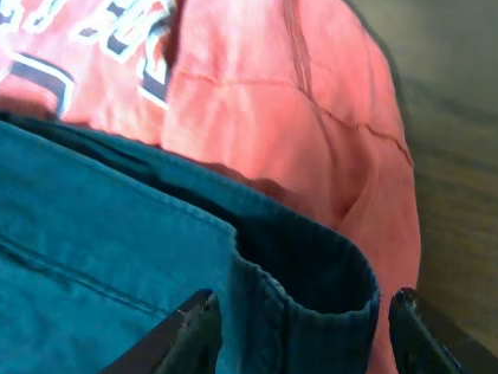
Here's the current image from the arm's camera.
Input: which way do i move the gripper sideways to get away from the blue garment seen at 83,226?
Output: right
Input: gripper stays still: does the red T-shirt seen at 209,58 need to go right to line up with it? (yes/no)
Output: Yes
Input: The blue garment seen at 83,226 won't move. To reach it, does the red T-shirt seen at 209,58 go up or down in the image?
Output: down
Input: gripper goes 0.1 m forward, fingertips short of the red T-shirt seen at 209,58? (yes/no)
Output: No
